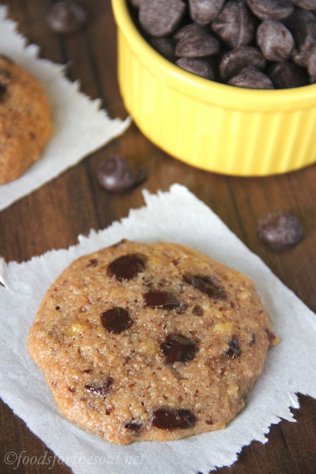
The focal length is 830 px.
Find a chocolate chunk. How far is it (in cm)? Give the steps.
Position in the image: (119, 175)
Edges: (96, 170), (144, 180)
Span in pixels = sqrt((144 - 96)^2 + (180 - 170)^2) = 49 px
Physical span: about 1.5 cm
Distance = focal length * physical span / span in pixels = 830 * 1.5 / 49 = 25.4 cm
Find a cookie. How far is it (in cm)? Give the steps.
Position in the image: (151, 342)
Edges: (28, 340), (276, 340)
Span in pixels = 276 - 28 = 248 px
Physical span: about 6.4 cm
Distance = focal length * physical span / span in pixels = 830 * 6.4 / 248 = 21.4 cm
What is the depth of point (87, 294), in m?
0.222
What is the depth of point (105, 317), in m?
0.216
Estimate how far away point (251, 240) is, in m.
0.248
